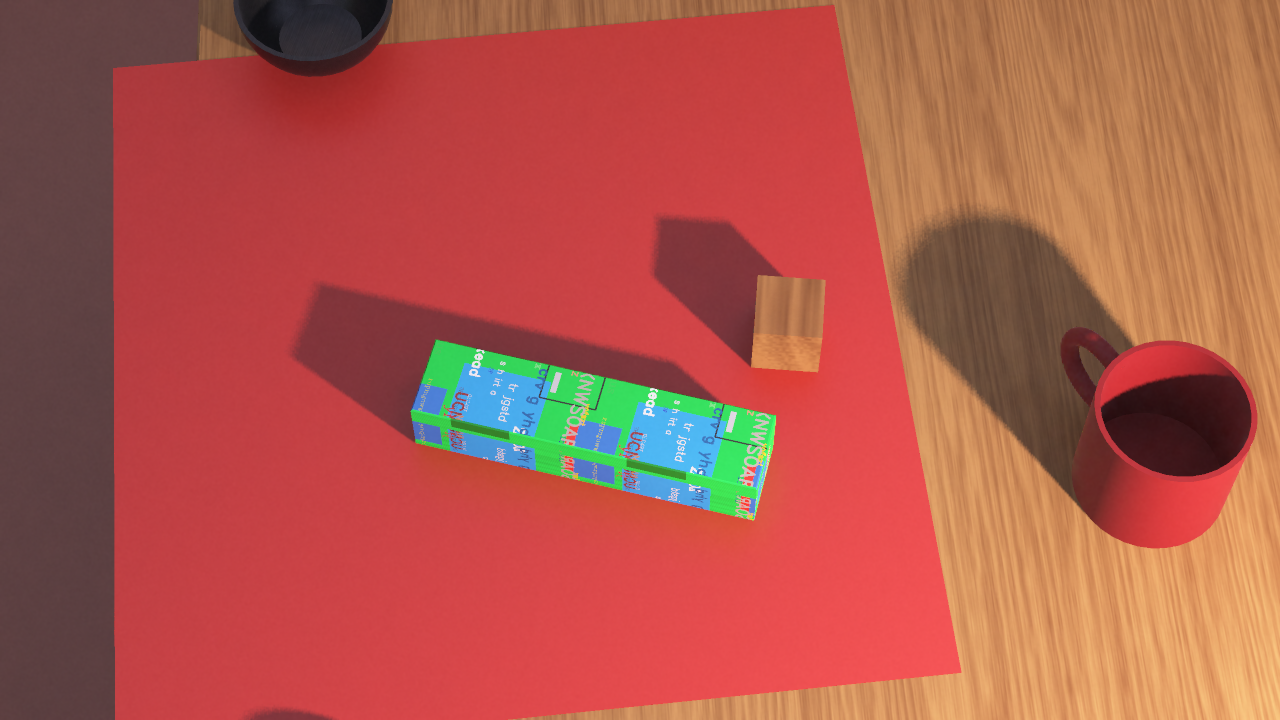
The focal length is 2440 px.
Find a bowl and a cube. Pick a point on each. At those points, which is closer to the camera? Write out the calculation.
Bowl: pixel (313, 32), depth ≈ 143.4 cm
Cube: pixel (788, 323), depth ≈ 129.6 cm
Depths: 129.6 < 143.4
Closer: cube
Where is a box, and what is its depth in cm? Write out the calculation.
Position in the image: (594, 429)
Edge pixels: (418, 388), (767, 468)
Size in pixels = √((767 - 418)² + (468 - 388)²) = 358 px
Real size ≈ 18.7 cm
Depth = focal length · real size / size in pixels = 2440 · 18.7 / 358 = 127.5 cm
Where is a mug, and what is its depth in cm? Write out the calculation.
Position in the image: (1162, 431)
Edge pixels: (1135, 545), (1165, 340)
Size in pixels = √((1165 - 1135)² + (545 - 340)²) = 207 px
Real size ≈ 10.8 cm
Depth = focal length · real size / size in pixels = 2440 · 10.8 / 207 = 127.3 cm
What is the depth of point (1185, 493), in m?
1.216
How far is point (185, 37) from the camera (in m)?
2.404
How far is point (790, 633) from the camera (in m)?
1.246
